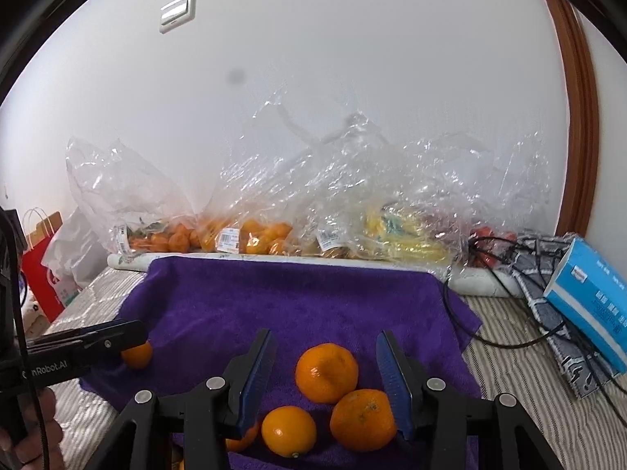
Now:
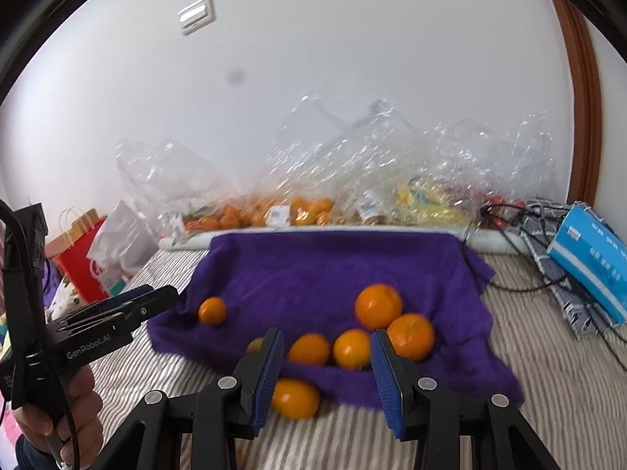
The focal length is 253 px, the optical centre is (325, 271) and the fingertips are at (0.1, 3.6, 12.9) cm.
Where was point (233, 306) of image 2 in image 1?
[163, 345]
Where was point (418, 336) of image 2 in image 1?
[377, 423]
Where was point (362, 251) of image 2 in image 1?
[319, 290]
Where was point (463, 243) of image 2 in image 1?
[444, 285]
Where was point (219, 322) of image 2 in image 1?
[143, 365]
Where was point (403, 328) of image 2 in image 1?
[357, 410]
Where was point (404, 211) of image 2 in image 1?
[372, 243]
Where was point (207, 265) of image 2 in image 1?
[141, 291]
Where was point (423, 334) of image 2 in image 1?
[383, 420]
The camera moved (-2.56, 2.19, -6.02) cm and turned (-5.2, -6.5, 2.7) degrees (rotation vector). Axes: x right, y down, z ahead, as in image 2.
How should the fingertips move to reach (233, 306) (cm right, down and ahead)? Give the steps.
Match in image 1: (163, 345)
Lens distortion: too large to triangulate
Estimated depth ≈ 29.9 cm
Right of the camera ≈ -11.6 cm
Down from the camera ≈ 4.4 cm
Offset = (right, down, depth) − fingertips = (-11.6, 4.4, 29.9) − (0.1, 3.6, 12.9) = (-11.7, 0.8, 17.0) cm
Between the fingers? no
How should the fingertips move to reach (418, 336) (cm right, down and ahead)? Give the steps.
Match in image 1: (377, 423)
Lens distortion: too large to triangulate
Estimated depth ≈ 18.8 cm
Right of the camera ≈ 7.4 cm
Down from the camera ≈ 5.2 cm
Offset = (right, down, depth) − fingertips = (7.4, 5.2, 18.8) − (0.1, 3.6, 12.9) = (7.3, 1.6, 5.9) cm
Between the fingers? no
